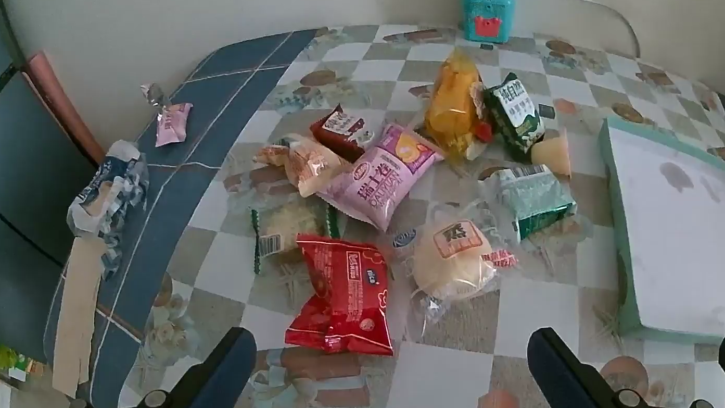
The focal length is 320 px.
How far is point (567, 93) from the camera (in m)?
0.34
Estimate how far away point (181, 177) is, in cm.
34.2
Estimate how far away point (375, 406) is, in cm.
19.8
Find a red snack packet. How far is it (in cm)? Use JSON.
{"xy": [344, 316], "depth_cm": 19.8}
